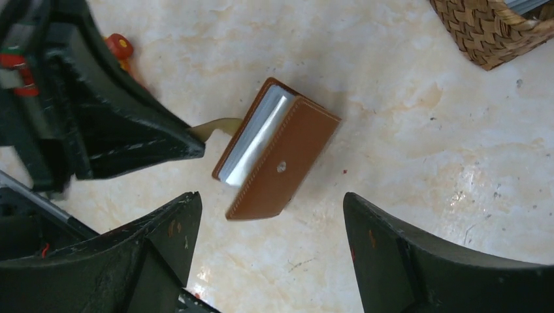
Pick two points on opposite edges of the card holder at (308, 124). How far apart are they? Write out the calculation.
Real size: about 10.4 cm
Edge pixels: (232, 219), (305, 97)
Apparent size = sqrt((305 - 232)^2 + (219 - 97)^2) = 142 px
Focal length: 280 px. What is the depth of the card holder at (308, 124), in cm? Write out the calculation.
Distance = focal length * real size / apparent size = 280 * 10.4 / 142 = 20.5 cm
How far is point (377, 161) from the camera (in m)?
0.242
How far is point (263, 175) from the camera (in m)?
0.208
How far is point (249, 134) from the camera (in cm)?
22.2
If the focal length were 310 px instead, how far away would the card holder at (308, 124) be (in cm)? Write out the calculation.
Distance = focal length * real size / apparent size = 310 * 10.4 / 142 = 22.7 cm
